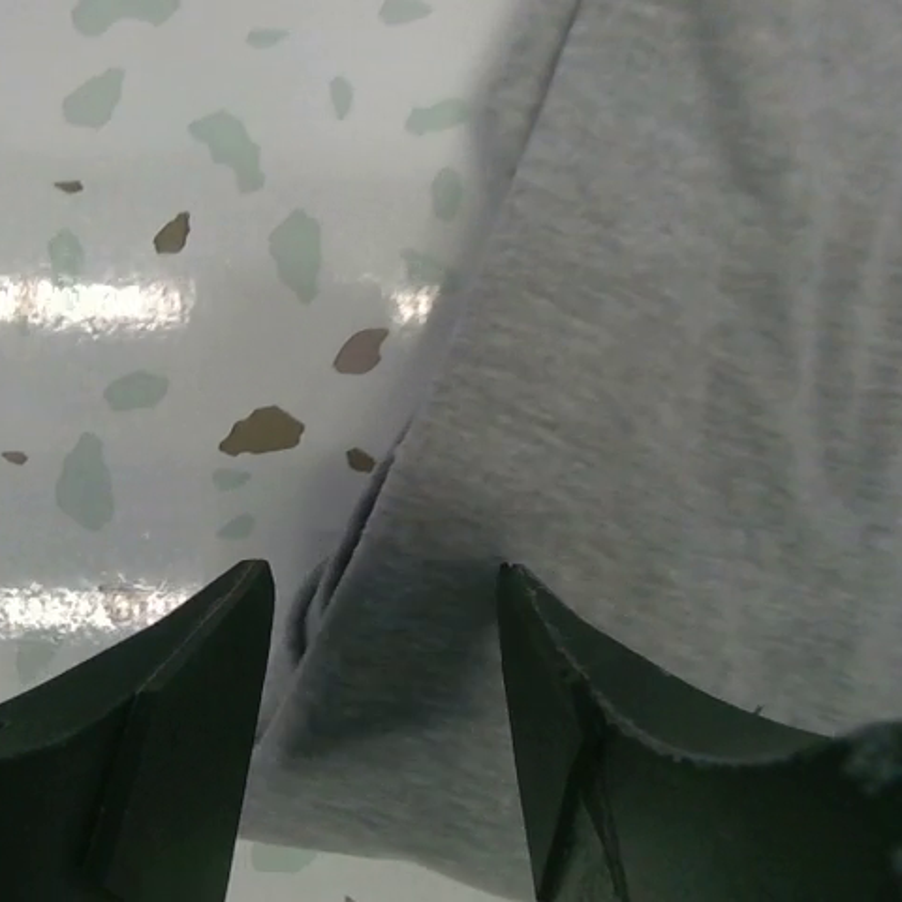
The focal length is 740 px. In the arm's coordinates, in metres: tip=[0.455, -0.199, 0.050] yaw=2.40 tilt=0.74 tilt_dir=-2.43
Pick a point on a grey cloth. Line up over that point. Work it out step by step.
Grey cloth: at (718, 404)
Going straight down, the gripper lands at: (383, 578)
Error right in the picture ≈ 0.074 m
Error up in the picture ≈ 0.035 m
Picture right, in the arm's axes = (cos(yaw), sin(yaw)) = (cos(2.40), sin(2.40)) = (-0.737, 0.675)
Picture up, in the arm's axes = (-sin(yaw), cos(yaw)) = (-0.675, -0.737)
Move = error right · picture right + error up · picture up = 0.074 · (-0.737, 0.675) + 0.035 · (-0.675, -0.737) = (-0.078, 0.024) m
Target = tip + move = (0.455, -0.199) + (-0.078, 0.024) = (0.377, -0.175) m
Distance to move = √((-0.078)² + 0.024²) = 0.082 m
Already lined up (within 0.02 m)? 0.082 ≥ 0.02, so no
